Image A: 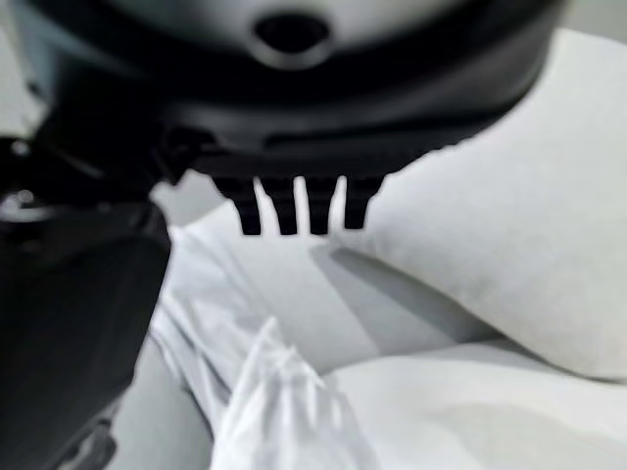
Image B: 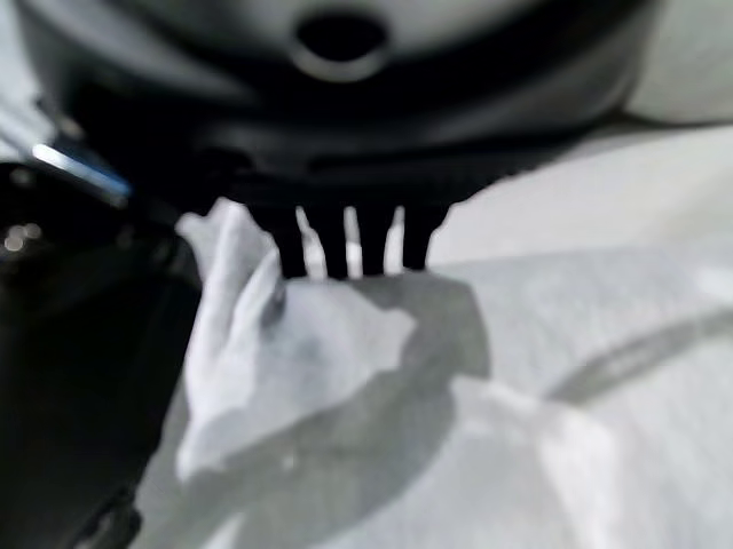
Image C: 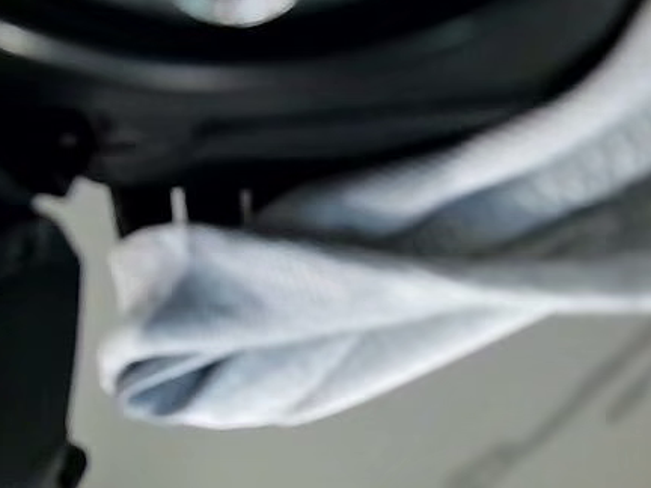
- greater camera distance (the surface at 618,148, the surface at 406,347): The surface at 406,347.
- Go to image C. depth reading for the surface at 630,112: 7.4 centimetres.
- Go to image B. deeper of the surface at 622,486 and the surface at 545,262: The surface at 545,262.
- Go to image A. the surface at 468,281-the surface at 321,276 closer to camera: The surface at 468,281.
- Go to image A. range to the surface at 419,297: 39.1 centimetres.
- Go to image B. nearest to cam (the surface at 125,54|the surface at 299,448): The surface at 125,54.
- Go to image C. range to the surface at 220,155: 6.8 centimetres.
